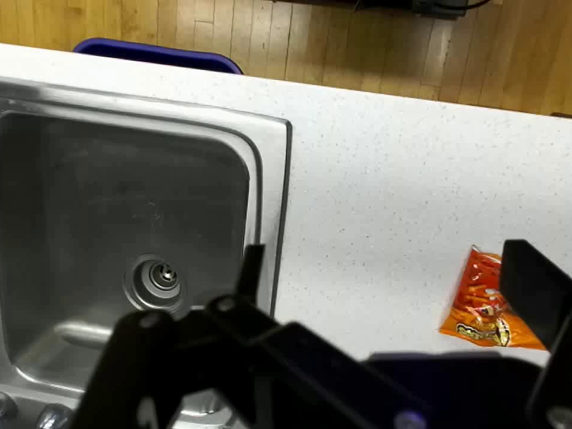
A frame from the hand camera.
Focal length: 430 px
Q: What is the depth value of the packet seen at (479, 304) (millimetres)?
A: around 501 mm
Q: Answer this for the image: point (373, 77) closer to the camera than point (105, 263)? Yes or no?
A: no
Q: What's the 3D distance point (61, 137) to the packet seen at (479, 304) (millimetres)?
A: around 650 mm
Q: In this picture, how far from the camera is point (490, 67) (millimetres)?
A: around 1471 mm
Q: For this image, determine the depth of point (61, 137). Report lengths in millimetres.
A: around 694 mm
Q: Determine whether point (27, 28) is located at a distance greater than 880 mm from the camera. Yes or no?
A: yes
